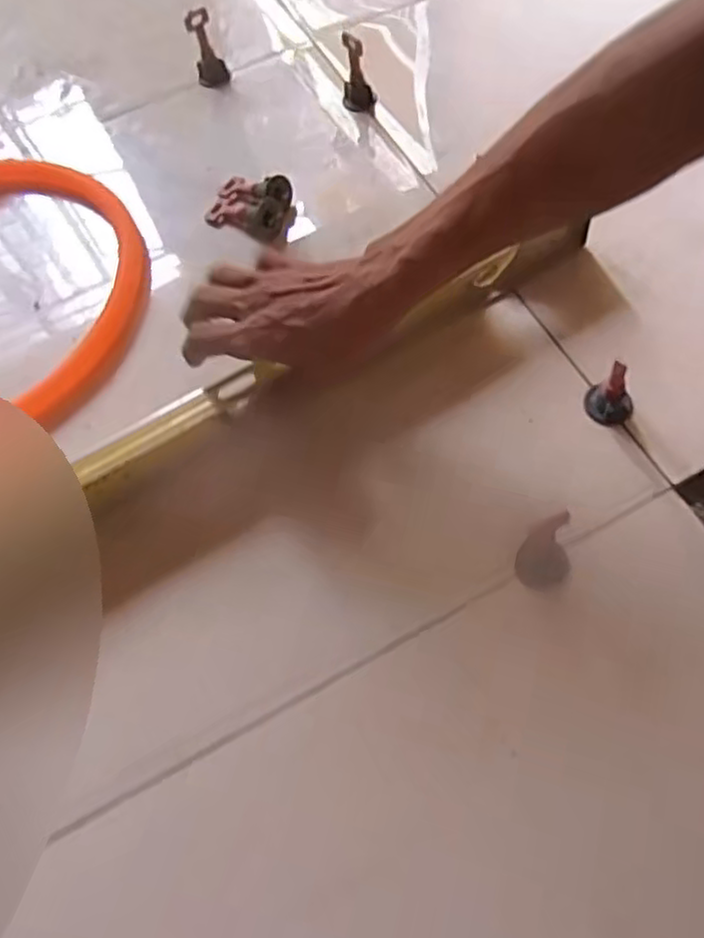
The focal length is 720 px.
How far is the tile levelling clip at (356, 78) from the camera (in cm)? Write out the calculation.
Opposite edges: (354, 34), (357, 114)
Actual span ≈ 7.7 cm
Span in the image = sqrt((357 - 354)^2 + (114 - 34)^2) = 80 px
Distance = focal length * actual span / span in the image = 720 * 7.7 / 80 = 69.3 cm
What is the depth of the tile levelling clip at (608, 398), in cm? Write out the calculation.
Opposite edges: (613, 362), (613, 428)
Actual span ≈ 4.6 cm
Span in the image = 428 - 362 = 66 px
Distance = focal length * actual span / span in the image = 720 * 4.6 / 66 = 50.2 cm
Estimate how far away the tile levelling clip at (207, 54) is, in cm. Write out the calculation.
Opposite edges: (190, 10), (219, 90)
Actual span ≈ 8.5 cm
Span in the image = sqrt((219 - 190)^2 + (90 - 10)^2) = 85 px
Distance = focal length * actual span / span in the image = 720 * 8.5 / 85 = 72.0 cm
